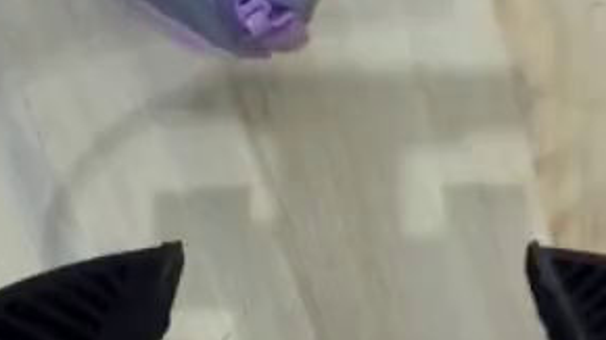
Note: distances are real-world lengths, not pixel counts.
### Any idea how far the point at (118, 109) is from the point at (508, 113)?
0.197 meters.

### Is the point at (354, 270) nearer than 0.6 meters to the camera or not? Reply YES or NO.
YES.

### Give me the range from the camera to the point at (508, 113).
0.392 meters.

### For this image, determine the depth of the point at (118, 109).
0.381 meters.

### How far into the scene is the point at (471, 338), counting from the camera?
0.417 meters.

### Kindly provide the distance between the point at (471, 338) and the point at (118, 151).
0.214 meters.

